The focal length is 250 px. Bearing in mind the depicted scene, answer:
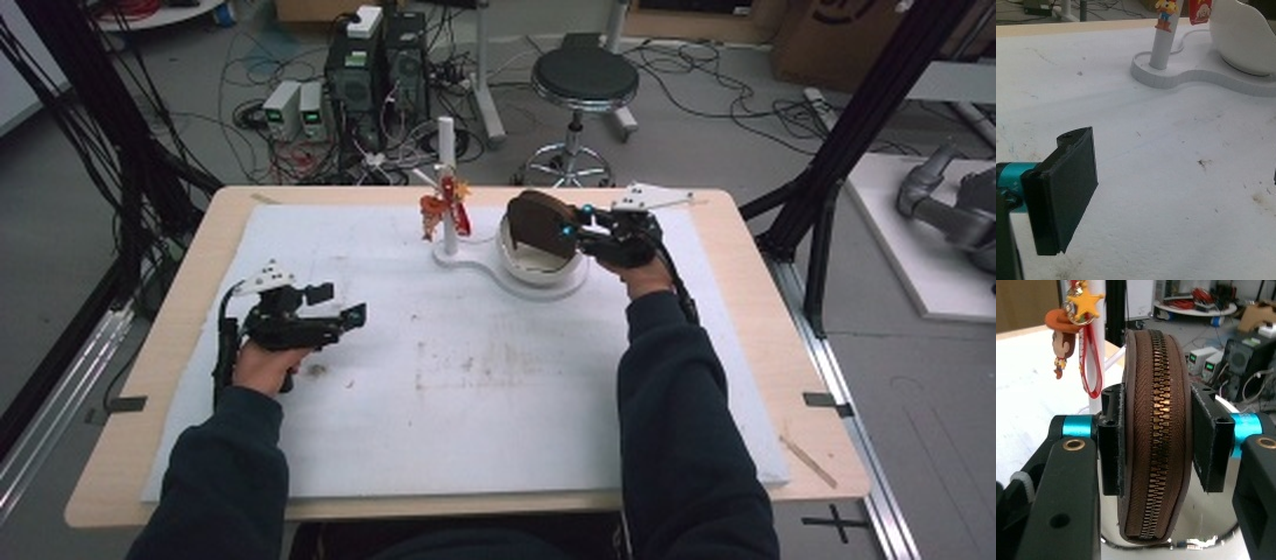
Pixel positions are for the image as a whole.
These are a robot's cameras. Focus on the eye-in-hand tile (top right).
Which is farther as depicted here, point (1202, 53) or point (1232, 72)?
point (1202, 53)

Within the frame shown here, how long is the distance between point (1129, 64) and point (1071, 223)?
9.91 inches

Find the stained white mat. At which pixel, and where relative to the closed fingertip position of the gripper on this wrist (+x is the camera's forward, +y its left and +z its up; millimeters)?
(1178, 158), offset (93, -13, -7)

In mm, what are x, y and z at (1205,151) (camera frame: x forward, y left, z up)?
(216, -61, -10)

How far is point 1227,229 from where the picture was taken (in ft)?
0.537

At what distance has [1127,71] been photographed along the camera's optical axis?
29.1cm

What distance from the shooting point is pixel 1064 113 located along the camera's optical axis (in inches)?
8.71

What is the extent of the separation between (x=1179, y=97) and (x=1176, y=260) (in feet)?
0.571

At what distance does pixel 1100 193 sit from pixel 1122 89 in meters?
0.128

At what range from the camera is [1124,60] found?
31.0 centimetres

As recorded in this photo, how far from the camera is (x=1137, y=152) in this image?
20.2 centimetres

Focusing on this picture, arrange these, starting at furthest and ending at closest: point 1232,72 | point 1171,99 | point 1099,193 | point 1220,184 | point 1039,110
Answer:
point 1232,72 > point 1171,99 > point 1039,110 > point 1220,184 > point 1099,193

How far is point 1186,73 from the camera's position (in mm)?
291

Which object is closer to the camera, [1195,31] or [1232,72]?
[1232,72]

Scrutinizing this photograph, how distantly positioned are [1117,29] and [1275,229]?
32.6cm

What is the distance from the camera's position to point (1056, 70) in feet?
0.875

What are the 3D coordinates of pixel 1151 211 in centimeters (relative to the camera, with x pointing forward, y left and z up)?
(16.6, -1.1, -4.7)

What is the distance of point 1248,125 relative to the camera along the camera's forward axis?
25.5 centimetres
